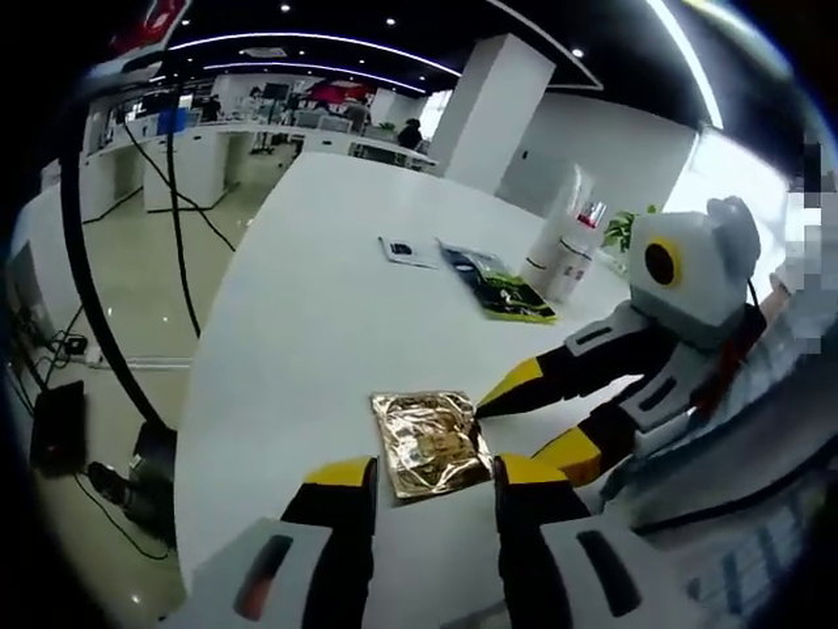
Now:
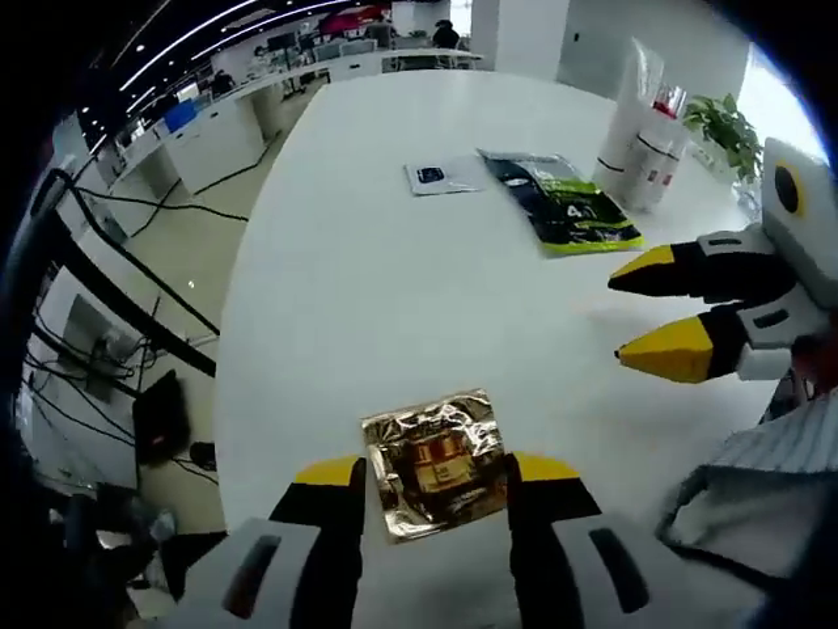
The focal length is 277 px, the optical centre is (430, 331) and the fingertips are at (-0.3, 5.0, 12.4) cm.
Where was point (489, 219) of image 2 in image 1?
[444, 289]
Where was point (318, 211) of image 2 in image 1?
[302, 254]
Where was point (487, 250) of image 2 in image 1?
[445, 313]
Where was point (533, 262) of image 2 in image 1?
[476, 322]
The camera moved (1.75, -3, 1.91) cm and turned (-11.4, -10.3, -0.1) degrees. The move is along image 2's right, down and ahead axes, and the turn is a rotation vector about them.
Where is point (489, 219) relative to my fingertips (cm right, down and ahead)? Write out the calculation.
Same point in image 1: (444, 289)
Lens distortion: too large to triangulate
Depth ≈ 27.3 cm
Right of the camera ≈ 6.2 cm
Down from the camera ≈ -11.8 cm
From the fingertips = (right, down, depth) − fingertips = (6.2, -11.8, 27.3) − (-0.3, 5.0, 12.4) = (6.5, -16.8, 14.9) cm
Between the fingers? no
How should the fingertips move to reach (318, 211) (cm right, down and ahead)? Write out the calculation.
Same point in image 1: (302, 254)
Lens distortion: too large to triangulate
Depth ≈ 24.5 cm
Right of the camera ≈ -11.3 cm
Down from the camera ≈ -12.1 cm
From the fingertips = (right, down, depth) − fingertips = (-11.3, -12.1, 24.5) − (-0.3, 5.0, 12.4) = (-11.0, -17.1, 12.1) cm
Between the fingers? no
